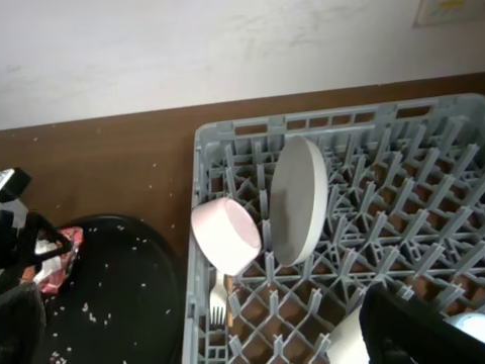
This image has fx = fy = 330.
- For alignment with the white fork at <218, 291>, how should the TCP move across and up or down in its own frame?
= right: 3.1 cm, down: 28.9 cm
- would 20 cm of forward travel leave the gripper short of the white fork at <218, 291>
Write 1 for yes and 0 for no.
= 1
